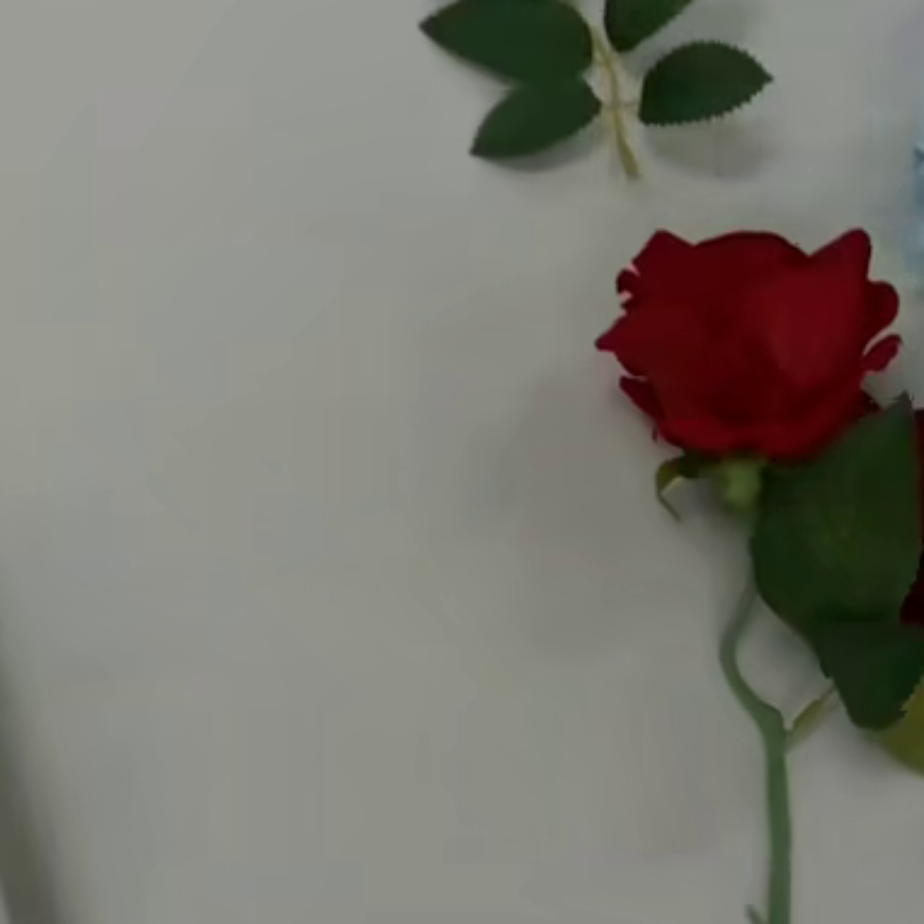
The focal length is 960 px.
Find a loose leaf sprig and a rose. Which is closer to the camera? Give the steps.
Loose leaf sprig: at (571, 15), depth ≈ 32.9 cm
Rose: at (750, 340), depth ≈ 25.1 cm
Depths: 25.1 < 32.9
Closer to the camera: rose
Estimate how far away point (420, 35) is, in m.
0.33
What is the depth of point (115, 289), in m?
0.30
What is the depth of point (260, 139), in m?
0.32
